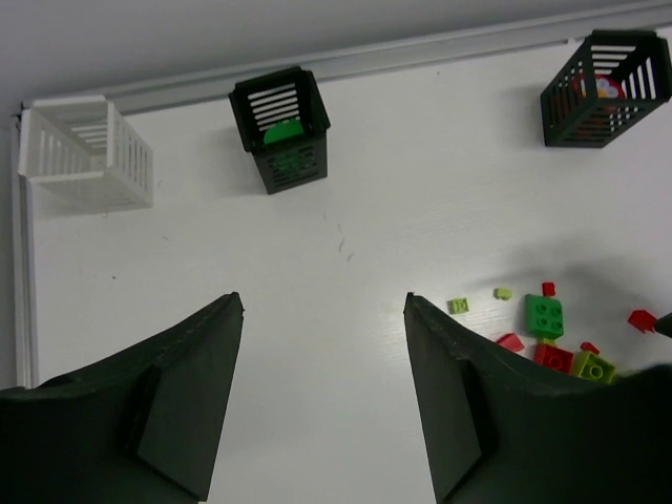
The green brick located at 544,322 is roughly 3.8 centimeters across.
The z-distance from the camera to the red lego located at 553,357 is 43.6 centimeters.
